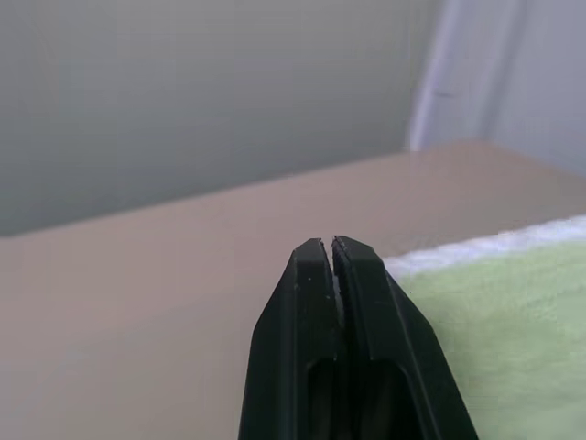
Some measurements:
* **range to point [434, 98] (millimetres):** 864
* **range to point [354, 269] (millimetres):** 75
* **range to point [493, 27] (millimetres):** 799
* **range to point [417, 126] (millimetres):** 884
* **range to point [425, 334] (millimetres):** 65
* **range to point [392, 329] (millimetres):** 63
* **3D distance between point [434, 98] and point [354, 269] (millimetres):** 908
* **distance from camera to point [503, 27] (millimetres):** 795
